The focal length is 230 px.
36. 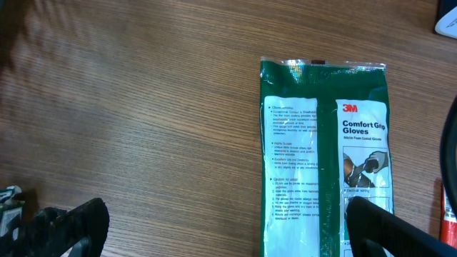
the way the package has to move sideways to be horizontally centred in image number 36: left.
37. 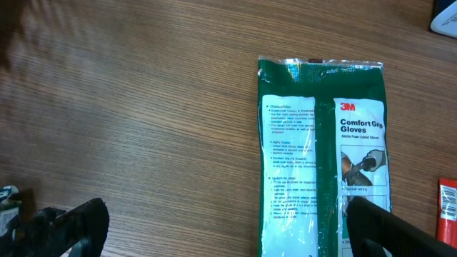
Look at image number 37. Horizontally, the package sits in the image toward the right.
